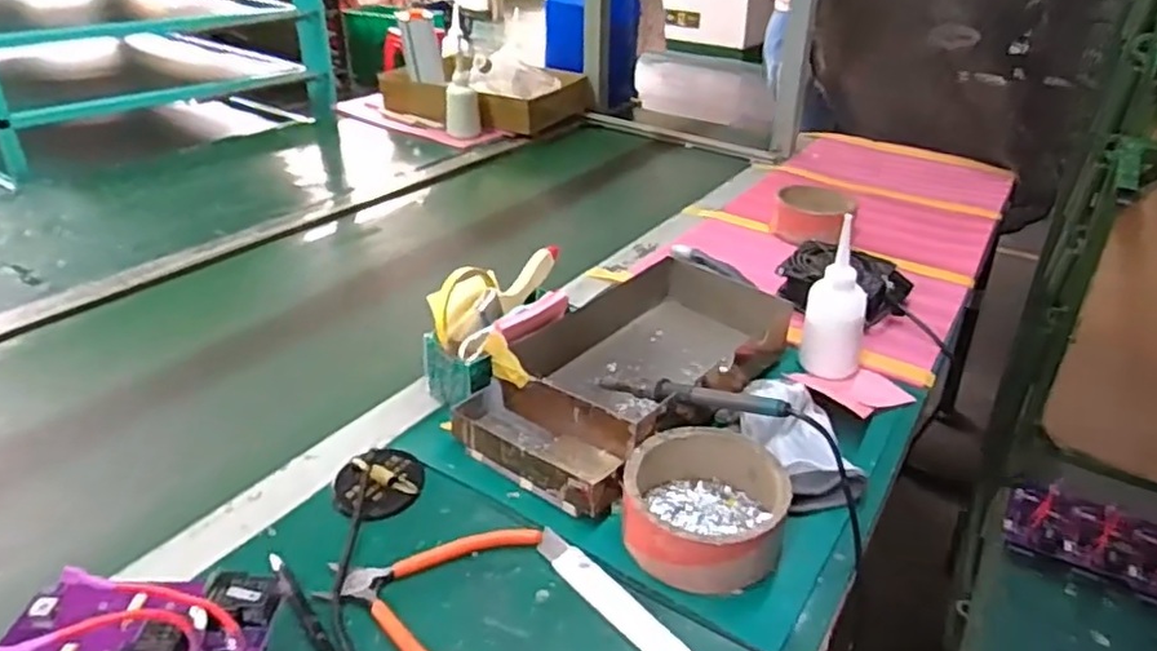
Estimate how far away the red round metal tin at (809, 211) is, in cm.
110.9
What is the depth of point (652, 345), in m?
0.704
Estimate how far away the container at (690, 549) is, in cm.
56.8
